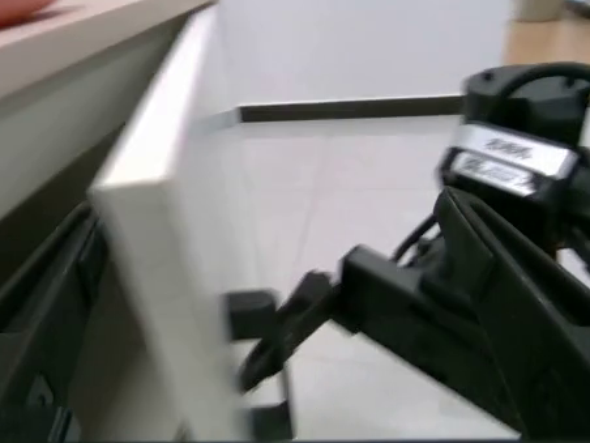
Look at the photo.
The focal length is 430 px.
nearest to cam (the point at column 420, row 30|the point at column 393, row 387) ... the point at column 393, row 387
measured depth of the point at column 533, row 259 ... 4.0 in
the point at column 530, row 382 observed depth ... 3.6 in
depth of the point at column 509, row 302 ... 3.9 in
measured depth of the point at column 401, row 69 ... 68.9 in
depth at the point at column 546, row 39 ... 96.6 in
est. distance the point at column 533, row 259 to the point at column 530, row 382 ... 1.1 in
Euclidean the point at column 401, row 69–the point at column 420, row 30 ... 6.0 in
